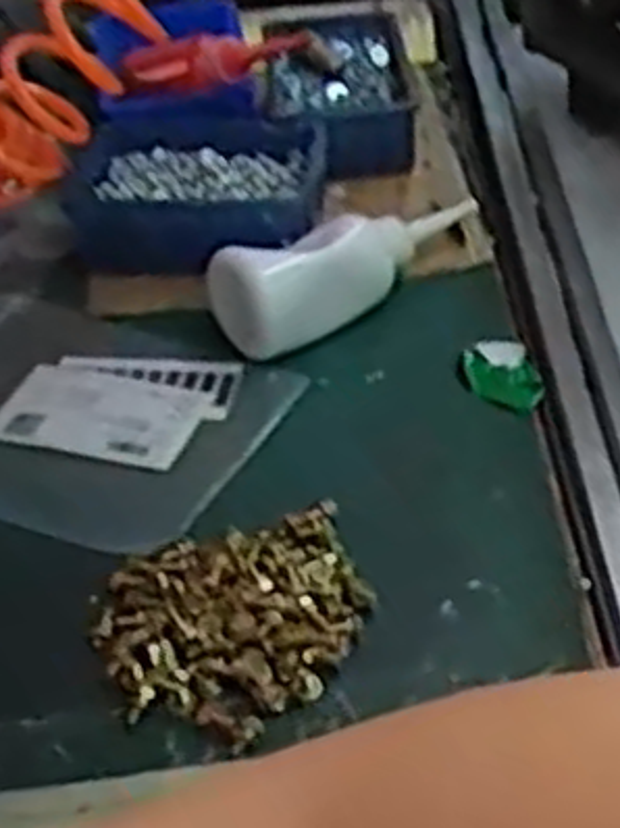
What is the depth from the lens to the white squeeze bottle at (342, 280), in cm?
79.0
